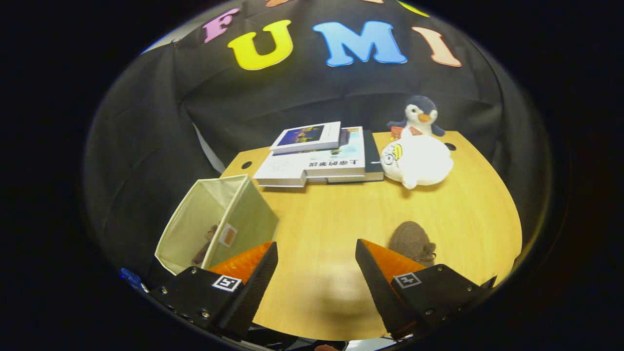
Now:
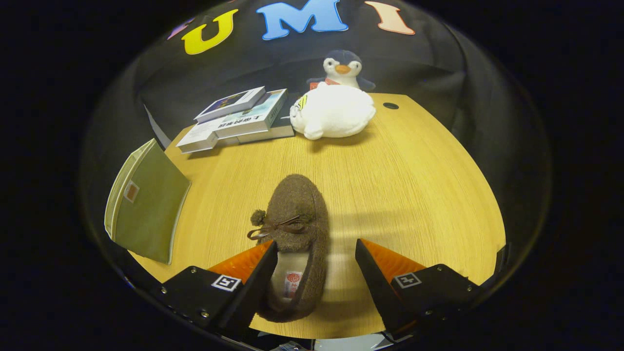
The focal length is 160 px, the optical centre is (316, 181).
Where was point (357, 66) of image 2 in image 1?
[435, 115]
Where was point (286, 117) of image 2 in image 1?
[377, 162]
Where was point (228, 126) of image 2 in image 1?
[323, 168]
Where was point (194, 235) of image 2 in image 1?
[293, 273]
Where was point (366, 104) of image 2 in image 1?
[447, 156]
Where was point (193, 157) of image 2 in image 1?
[270, 190]
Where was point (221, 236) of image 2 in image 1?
[331, 274]
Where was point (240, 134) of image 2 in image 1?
[333, 176]
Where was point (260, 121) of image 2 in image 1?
[360, 167]
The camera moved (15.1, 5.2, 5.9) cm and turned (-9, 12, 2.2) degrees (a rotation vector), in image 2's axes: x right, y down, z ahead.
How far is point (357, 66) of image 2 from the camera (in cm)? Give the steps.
In image 1: (435, 115)
Lens distortion: too large to triangulate
Estimated depth ≈ 29.1 cm
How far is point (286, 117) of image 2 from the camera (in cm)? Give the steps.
In image 1: (377, 162)
Lens distortion: too large to triangulate
Estimated depth ≈ 38.0 cm
